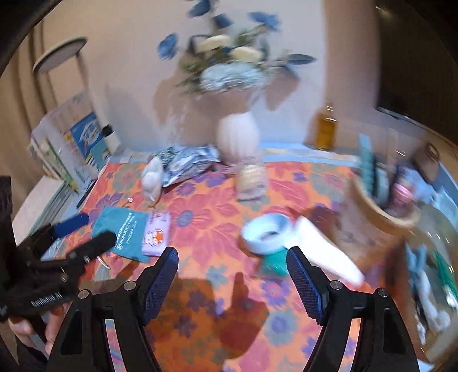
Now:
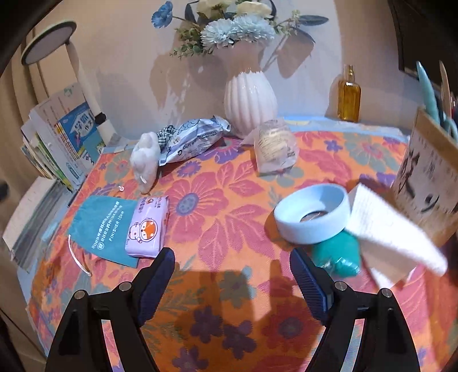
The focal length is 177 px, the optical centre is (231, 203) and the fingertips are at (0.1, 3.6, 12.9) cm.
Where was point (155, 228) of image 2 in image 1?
[162, 236]
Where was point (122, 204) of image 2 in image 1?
[135, 215]
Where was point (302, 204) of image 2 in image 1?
[262, 225]
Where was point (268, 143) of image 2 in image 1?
[246, 176]
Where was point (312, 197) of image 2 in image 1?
[270, 221]
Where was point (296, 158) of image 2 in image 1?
[265, 189]
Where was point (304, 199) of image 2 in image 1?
[264, 222]
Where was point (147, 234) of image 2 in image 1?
[157, 240]
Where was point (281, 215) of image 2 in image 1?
[246, 233]
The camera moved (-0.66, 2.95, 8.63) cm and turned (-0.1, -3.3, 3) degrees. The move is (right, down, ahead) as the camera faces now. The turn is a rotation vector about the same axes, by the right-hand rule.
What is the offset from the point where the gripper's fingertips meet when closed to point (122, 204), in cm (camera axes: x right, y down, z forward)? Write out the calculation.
Same point in image 1: (135, 215)
Lens distortion: large, but it mostly cancels out here
Corrected for the turn = (135, 215) rotated by (0.1, 3.3, -3) degrees = (149, 219)
Shift in x = 149 - 122 = 27 px
Pixels from centre = 149 - 231 = -82 px
Depth = (focal length * move right - pixels from centre * move ahead) / shift = (177 * (-0.66) - (-82) * 8.63) / 27 = (-116.82 - (-707.66)) / 27 = 590.84 / 27 = 21.9 cm
Right of the camera ≈ -15.5 cm
Down from the camera ≈ 0.2 cm
From the fingertips = (right, down, depth) - fingertips = (-15.5, 0.2, 21.9) - (0.1, 3.6, 12.9) = (-15.6, -3.4, 9.0) cm
Between the fingers? no
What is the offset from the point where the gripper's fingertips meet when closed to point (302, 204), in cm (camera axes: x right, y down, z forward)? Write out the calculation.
Same point in image 1: (262, 225)
Lens distortion: too large to triangulate
Depth ≈ 16.2 cm
Right of the camera ≈ 6.9 cm
Down from the camera ≈ 0.1 cm
From the fingertips = (right, down, depth) - fingertips = (6.9, 0.1, 16.2) - (0.1, 3.6, 12.9) = (6.8, -3.5, 3.3) cm
Between the fingers? no
